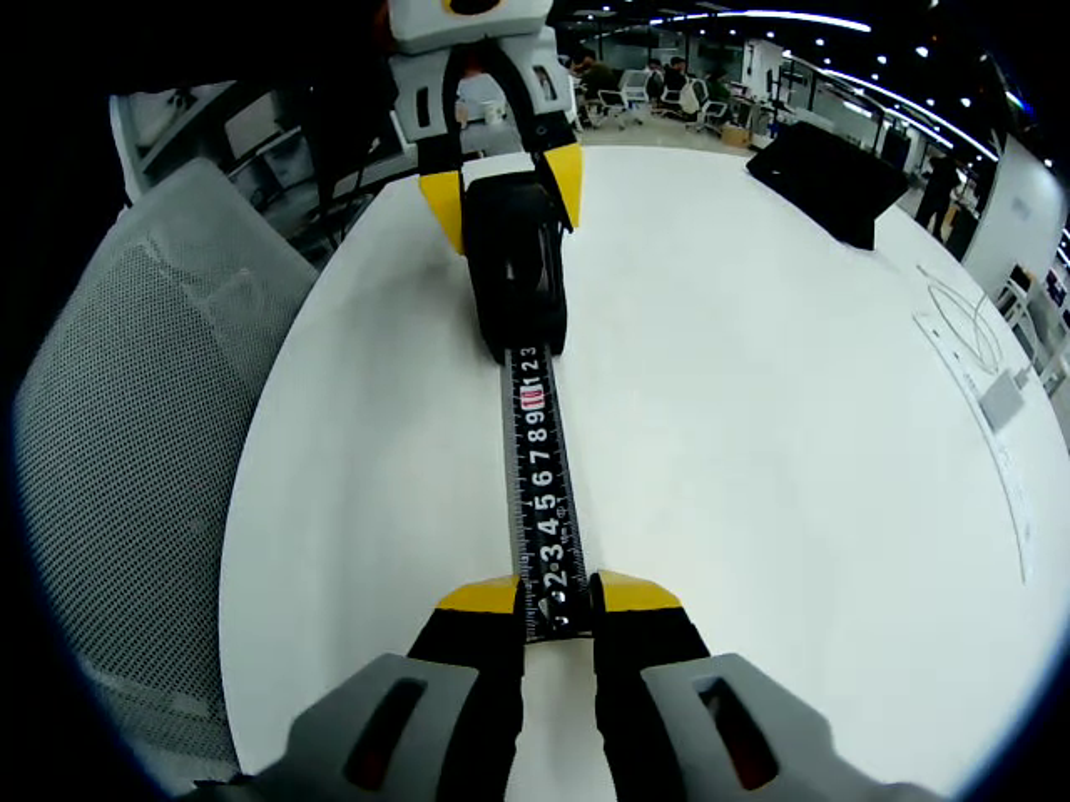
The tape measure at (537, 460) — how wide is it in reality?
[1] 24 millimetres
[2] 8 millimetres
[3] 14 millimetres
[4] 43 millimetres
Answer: 1
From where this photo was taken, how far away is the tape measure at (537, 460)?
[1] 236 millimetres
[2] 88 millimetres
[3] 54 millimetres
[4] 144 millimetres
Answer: 4
